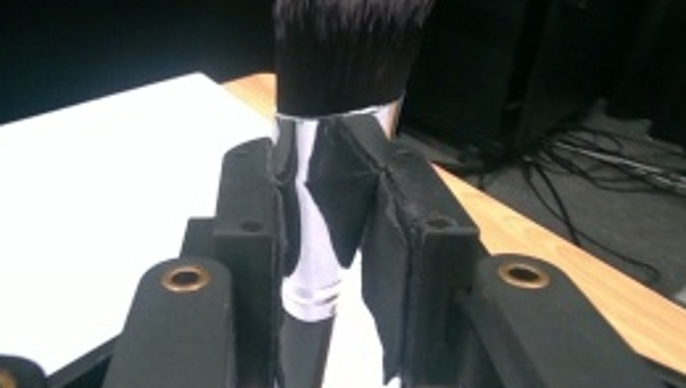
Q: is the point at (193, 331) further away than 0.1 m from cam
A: No.
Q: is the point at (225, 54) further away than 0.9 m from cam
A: Yes.
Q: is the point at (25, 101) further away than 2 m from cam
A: No.
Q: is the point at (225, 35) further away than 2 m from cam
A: No.
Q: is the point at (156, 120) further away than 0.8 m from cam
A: No.
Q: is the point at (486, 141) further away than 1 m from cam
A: Yes.
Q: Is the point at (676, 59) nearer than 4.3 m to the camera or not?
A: Yes.
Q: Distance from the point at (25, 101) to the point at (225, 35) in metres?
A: 0.47 m.
